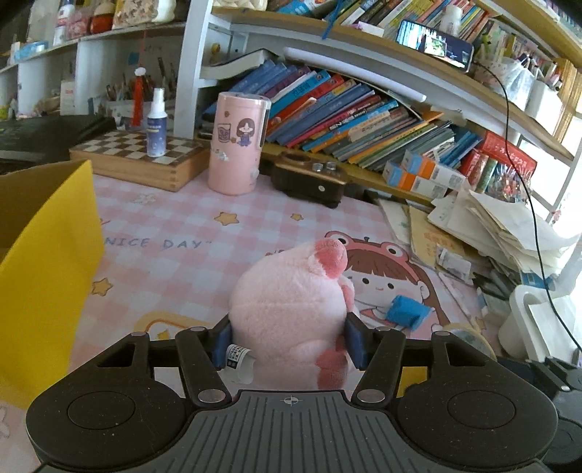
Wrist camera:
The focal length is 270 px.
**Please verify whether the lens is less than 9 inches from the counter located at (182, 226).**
No

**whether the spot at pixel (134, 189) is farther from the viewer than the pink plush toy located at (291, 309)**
Yes

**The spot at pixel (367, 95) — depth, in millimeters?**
482 millimeters

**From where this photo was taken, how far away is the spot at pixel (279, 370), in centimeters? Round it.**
12 centimeters

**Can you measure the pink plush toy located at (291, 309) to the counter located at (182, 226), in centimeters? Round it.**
27 centimeters

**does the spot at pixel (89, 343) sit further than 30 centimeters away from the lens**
No

